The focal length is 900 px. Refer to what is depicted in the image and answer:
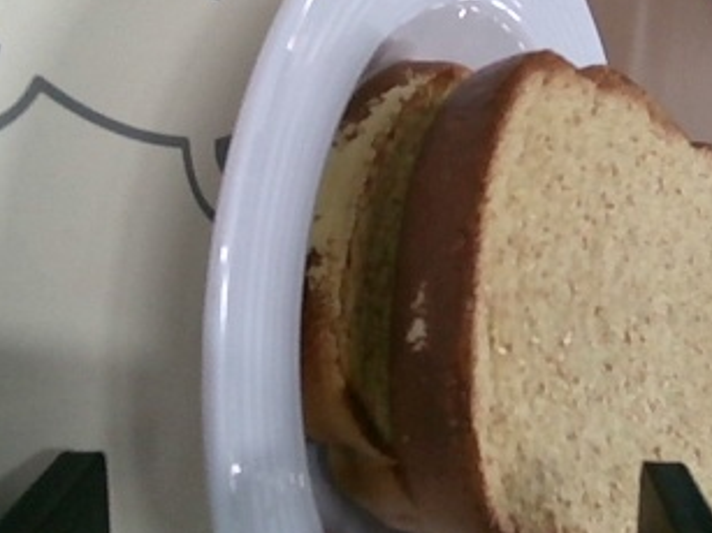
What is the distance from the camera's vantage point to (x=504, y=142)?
0.17 meters

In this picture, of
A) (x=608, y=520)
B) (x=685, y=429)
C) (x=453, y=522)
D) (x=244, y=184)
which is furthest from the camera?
(x=685, y=429)

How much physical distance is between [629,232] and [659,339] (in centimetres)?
2.9

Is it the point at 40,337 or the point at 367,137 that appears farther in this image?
the point at 367,137

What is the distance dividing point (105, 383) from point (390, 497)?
61 millimetres

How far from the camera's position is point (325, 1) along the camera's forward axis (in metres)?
0.16

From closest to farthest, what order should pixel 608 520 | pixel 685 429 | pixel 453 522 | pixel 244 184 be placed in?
pixel 244 184 < pixel 453 522 < pixel 608 520 < pixel 685 429

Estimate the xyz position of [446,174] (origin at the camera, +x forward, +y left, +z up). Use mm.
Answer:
(168, -17, 17)

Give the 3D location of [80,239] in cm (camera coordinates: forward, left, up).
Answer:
(16.2, 4.8, 0.5)

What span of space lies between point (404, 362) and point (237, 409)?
0.108 feet

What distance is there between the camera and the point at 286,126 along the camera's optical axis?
159 millimetres

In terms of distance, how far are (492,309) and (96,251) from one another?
7.2cm

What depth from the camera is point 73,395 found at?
16.2 centimetres

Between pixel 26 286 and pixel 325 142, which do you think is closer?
pixel 26 286

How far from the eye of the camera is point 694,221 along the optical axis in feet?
0.78

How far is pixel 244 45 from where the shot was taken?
0.643 ft

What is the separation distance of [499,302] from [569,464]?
40 millimetres

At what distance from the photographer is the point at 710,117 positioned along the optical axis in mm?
601

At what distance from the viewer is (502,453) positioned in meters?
0.17

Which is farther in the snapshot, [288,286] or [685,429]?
[685,429]

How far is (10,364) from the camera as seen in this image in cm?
15.1

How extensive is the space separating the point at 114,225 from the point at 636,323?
0.12 m

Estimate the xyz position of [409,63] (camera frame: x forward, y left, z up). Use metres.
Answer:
(0.208, -0.013, 0.048)
